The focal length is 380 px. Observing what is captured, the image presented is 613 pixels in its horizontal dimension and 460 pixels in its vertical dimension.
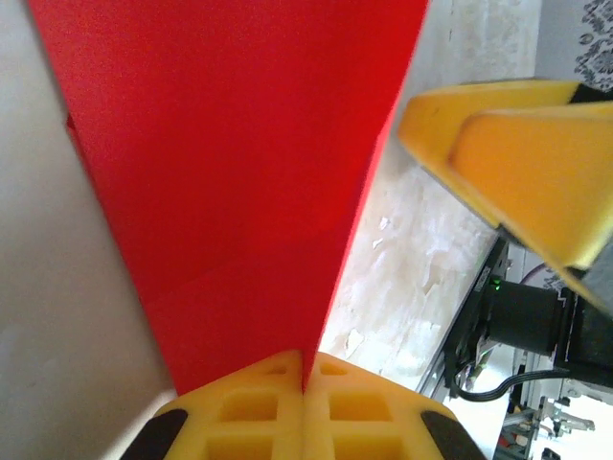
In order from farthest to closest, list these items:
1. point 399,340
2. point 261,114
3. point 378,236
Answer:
point 399,340 → point 378,236 → point 261,114

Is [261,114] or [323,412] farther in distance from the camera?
[261,114]

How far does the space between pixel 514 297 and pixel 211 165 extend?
353 mm

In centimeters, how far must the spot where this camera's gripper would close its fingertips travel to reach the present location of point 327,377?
1.8

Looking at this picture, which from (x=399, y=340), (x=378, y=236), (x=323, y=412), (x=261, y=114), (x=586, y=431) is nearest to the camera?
(x=323, y=412)

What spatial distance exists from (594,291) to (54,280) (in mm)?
113

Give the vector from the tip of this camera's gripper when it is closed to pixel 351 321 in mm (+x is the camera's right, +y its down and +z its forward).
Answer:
(22, 5, 75)

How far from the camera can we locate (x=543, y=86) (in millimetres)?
128

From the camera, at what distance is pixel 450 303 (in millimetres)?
303

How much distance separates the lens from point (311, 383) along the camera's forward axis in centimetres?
7.4

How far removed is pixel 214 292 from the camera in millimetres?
92

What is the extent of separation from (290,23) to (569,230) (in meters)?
0.075

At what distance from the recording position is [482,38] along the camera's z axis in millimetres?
265

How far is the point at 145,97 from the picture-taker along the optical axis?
0.076 metres

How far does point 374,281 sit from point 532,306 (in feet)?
0.782

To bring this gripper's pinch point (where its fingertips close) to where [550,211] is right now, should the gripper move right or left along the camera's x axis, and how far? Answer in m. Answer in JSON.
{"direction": "right", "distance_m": 0.054}

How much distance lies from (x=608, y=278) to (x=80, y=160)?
112mm

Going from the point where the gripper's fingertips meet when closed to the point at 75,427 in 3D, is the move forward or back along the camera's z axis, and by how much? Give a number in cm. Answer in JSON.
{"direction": "back", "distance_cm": 1.7}

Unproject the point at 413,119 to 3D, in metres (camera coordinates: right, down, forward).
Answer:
(0.039, -0.039, 0.129)

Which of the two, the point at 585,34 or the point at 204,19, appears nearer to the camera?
the point at 204,19

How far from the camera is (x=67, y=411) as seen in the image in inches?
2.96

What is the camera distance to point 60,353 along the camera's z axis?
7.3 cm

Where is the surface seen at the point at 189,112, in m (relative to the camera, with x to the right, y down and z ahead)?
(-0.024, -0.026, 0.082)

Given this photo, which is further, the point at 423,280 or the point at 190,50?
the point at 423,280

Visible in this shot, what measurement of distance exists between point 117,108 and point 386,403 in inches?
2.97

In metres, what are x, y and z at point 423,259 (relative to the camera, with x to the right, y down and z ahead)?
(0.077, 0.016, 0.234)

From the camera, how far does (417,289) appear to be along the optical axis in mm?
233
